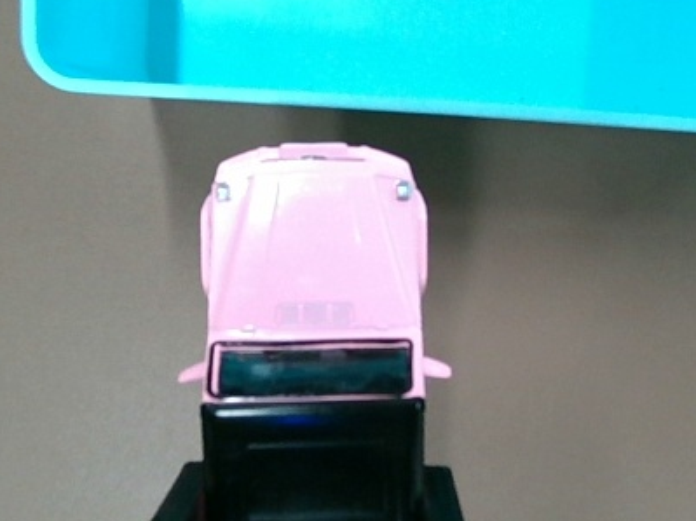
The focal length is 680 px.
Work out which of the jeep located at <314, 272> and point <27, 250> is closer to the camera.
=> The jeep located at <314, 272>.
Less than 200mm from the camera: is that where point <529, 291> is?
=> No.
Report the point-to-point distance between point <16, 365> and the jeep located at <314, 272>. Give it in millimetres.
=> 215mm.
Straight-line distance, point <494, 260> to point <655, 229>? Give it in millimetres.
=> 77mm.
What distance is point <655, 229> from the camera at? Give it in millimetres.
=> 310mm.
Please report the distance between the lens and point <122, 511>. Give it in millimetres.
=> 316mm.
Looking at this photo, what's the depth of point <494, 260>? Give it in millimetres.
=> 309mm.
